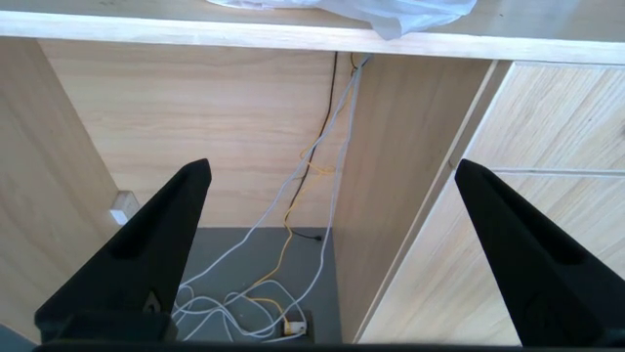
1. I'd like the distance from the camera to the spot at pixel 471,65. (Unit: mm) Just the number.
335
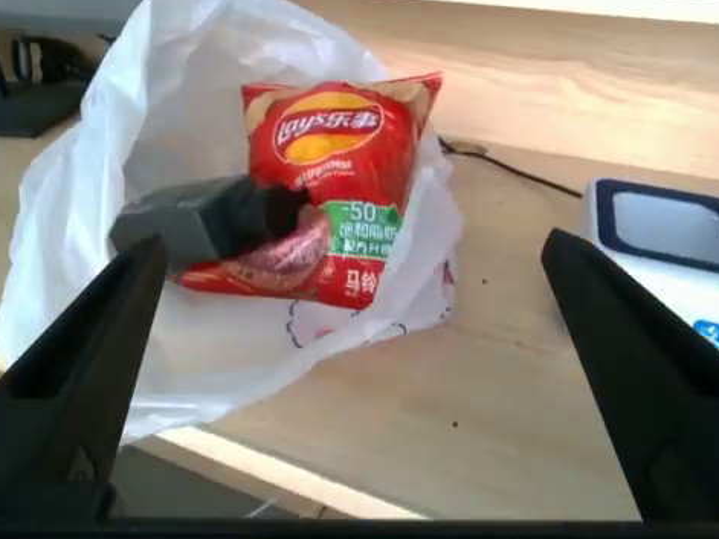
2. I'd like the distance from the camera to the spot at pixel 634,396. (Unit: mm) Just the number.
95
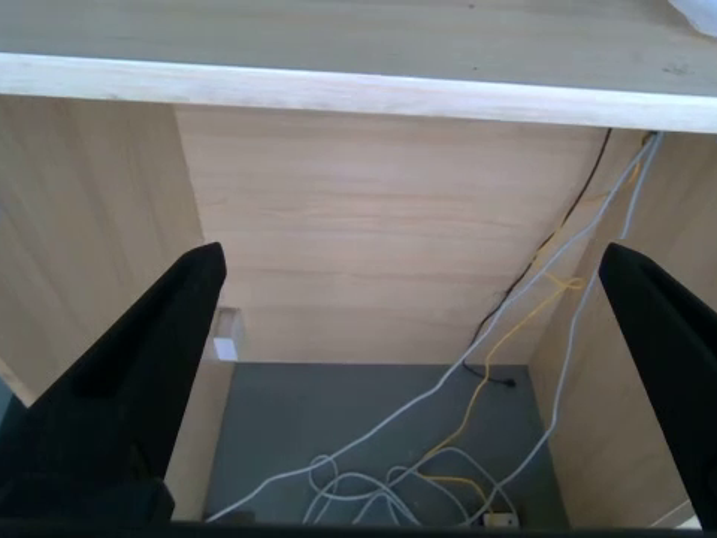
3. I'd like the distance from the camera to the spot at pixel 548,405. (Unit: mm) Just the number.
1143
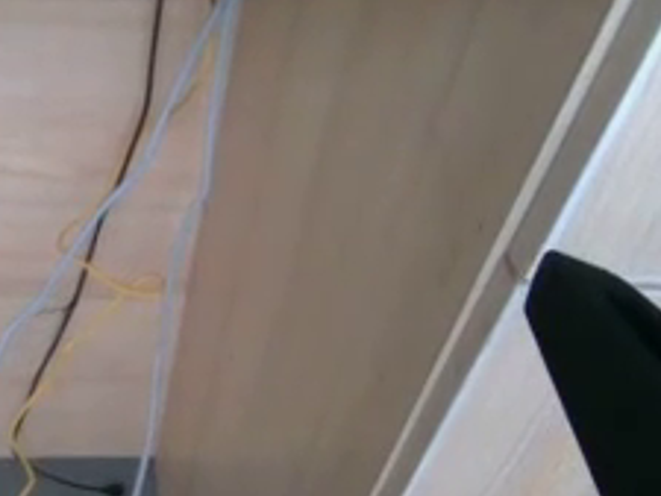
4. I'd like the distance from the camera to the spot at pixel 618,63. (Unit: mm) Just the number.
360
